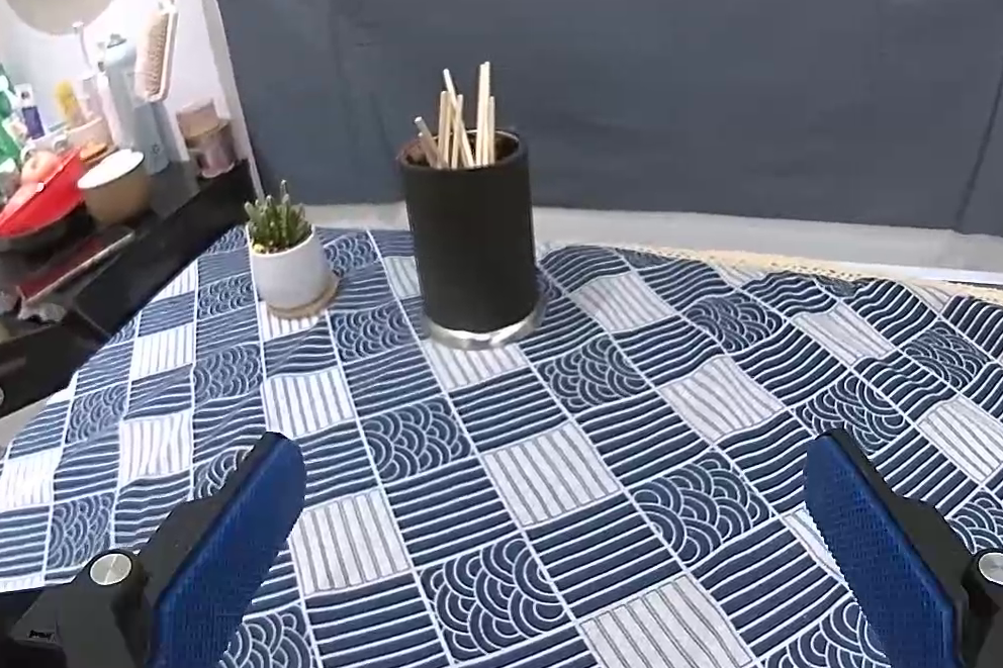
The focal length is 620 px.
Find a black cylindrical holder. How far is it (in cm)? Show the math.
Position in the image: (466, 217)
Opposite edges: (414, 249), (532, 234)
Size in the image = sqrt((532 - 414)**2 + (249 - 234)**2) = 119 px
Real size ~ 10.0 cm
Depth = focal length * real size / size in the image = 620 * 10.0 / 119 = 52.1 cm
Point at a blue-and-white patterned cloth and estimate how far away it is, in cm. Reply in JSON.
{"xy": [556, 605], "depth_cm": 32.3}
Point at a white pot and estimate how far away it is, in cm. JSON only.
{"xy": [292, 277], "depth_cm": 57.0}
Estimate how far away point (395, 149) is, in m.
0.746
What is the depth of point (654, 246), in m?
0.726
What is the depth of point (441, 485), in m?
0.407
